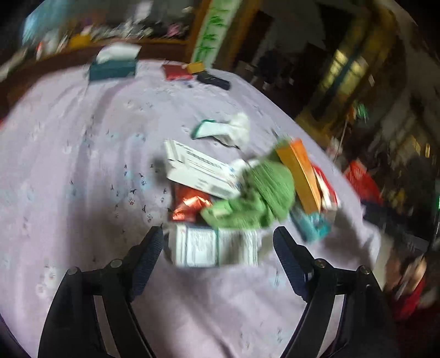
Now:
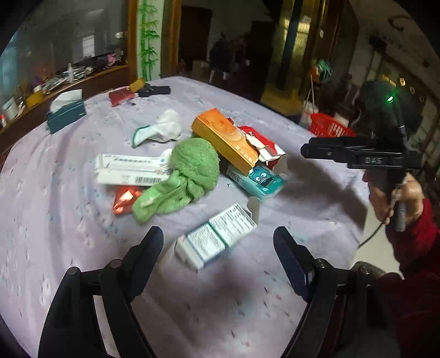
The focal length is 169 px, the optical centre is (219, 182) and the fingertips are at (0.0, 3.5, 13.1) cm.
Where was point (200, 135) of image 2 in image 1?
[283, 162]
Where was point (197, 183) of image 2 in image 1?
[273, 212]
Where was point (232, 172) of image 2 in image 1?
[295, 207]
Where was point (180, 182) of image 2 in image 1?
[261, 207]
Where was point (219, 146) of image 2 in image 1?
[299, 181]
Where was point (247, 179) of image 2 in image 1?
[307, 219]
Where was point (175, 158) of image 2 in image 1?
[261, 180]
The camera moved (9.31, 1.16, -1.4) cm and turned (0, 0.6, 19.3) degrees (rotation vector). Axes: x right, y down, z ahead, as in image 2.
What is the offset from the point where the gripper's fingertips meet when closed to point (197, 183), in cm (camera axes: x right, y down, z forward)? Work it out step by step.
Same point in image 1: (273, 212)
Lens distortion: small
Without the rotation = (273, 212) rotated by (0, -0.6, -19.3) degrees = (278, 193)
Parallax in x = 278 − 197 = 81 px
Pixels from centre = 278 − 219 = 59 px
Depth = (focal length × move right − pixels from centre × move ahead) / parallax = (169 × 9.31 − 59 × (-1.4)) / 81 = (1573.39 − (-82.6)) / 81 = 1655.99 / 81 = 20.4 cm
Right of the camera = (x − centre x) × depth / focal length = (197 − 219) × 20.4 / 169 = -2.7 cm
Down from the camera = (y − centre y) × depth / focal length = (183 − 182) × 20.4 / 169 = 0.1 cm
From the fingertips = (right, down, depth) − fingertips = (-2.7, 0.1, 20.4) − (0.0, 3.5, 13.1) = (-2.7, -3.4, 7.3) cm
If I closed now, would that point be between the fingertips? no
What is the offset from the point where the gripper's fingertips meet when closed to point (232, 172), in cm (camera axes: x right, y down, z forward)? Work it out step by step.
Same point in image 1: (295, 207)
Lens distortion: too large to triangulate
Estimated depth ≈ 24.3 cm
Right of the camera = (x − centre x) × depth / focal length = (232 − 219) × 24.3 / 169 = 1.9 cm
Down from the camera = (y − centre y) × depth / focal length = (172 − 182) × 24.3 / 169 = -1.4 cm
From the fingertips = (right, down, depth) − fingertips = (1.9, -1.4, 24.3) − (0.0, 3.5, 13.1) = (1.9, -4.9, 11.2) cm
If I closed now, would that point be between the fingertips? no
